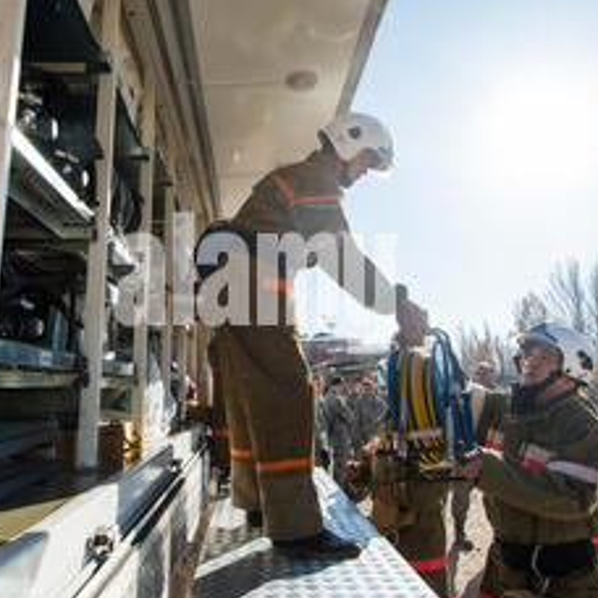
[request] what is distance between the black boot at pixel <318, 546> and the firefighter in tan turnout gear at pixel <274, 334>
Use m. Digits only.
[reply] 0.75
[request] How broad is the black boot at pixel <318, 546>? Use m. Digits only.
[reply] 0.09
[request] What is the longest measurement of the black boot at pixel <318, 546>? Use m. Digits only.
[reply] 0.30
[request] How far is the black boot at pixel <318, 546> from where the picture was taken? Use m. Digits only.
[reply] 1.96
